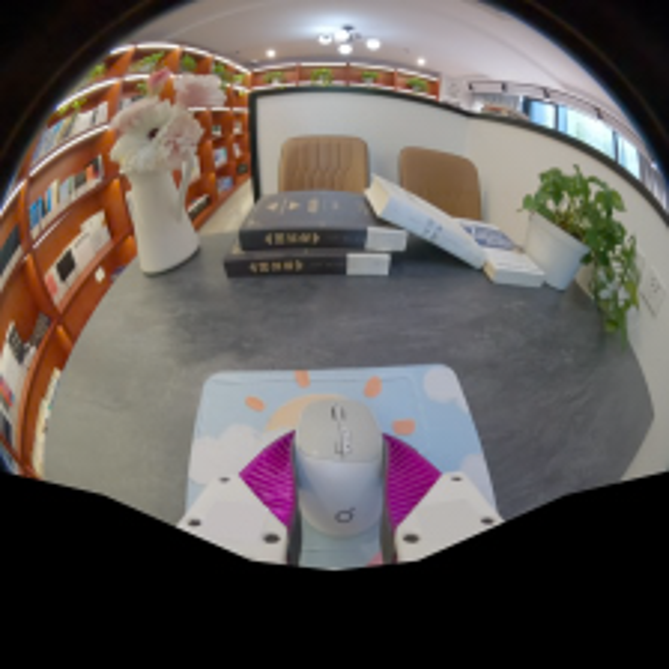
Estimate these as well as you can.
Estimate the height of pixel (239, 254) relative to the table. 1.3 inches.
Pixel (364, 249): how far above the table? 1.3 inches.
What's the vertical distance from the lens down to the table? 8.2 inches.
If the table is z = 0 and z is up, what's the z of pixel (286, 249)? 1.3 inches.
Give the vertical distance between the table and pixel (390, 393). 0.0 inches.
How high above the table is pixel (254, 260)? 1.1 inches.
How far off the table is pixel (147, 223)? 3.7 inches.
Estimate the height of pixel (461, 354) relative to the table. 0.0 inches.
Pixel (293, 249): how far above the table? 1.3 inches.
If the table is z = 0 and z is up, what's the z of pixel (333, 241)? 1.7 inches.
